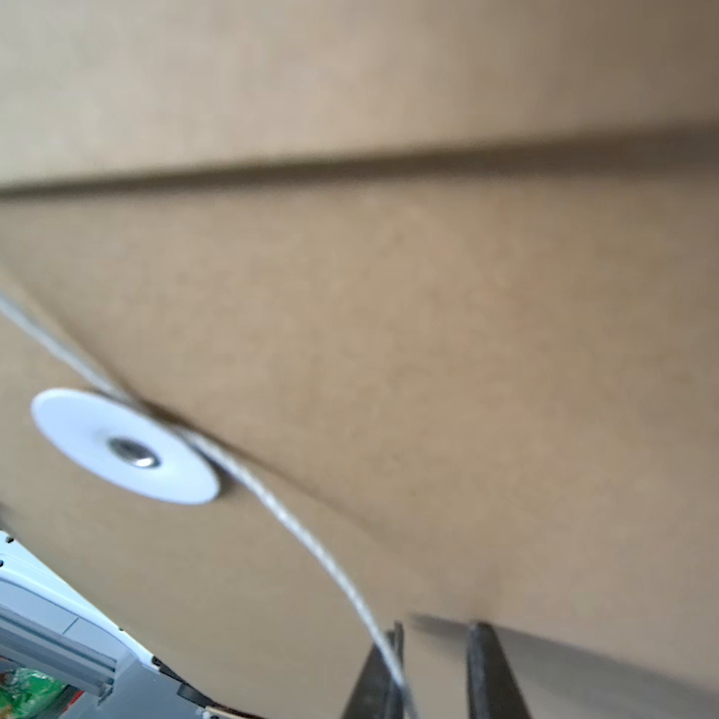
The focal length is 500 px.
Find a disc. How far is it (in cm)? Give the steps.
Location: (110, 437)
Endpoints: (34, 400), (216, 494)
Span in the image = sqrt((216 - 34)^2 + (494 - 400)^2) = 205 px
Real span ≈ 3.4 cm
Distance = focal length * real span / span in the image = 500 * 3.4 / 205 = 8.3 cm
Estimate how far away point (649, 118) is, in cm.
3.4
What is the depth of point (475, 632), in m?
0.090
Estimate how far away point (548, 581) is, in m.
0.078
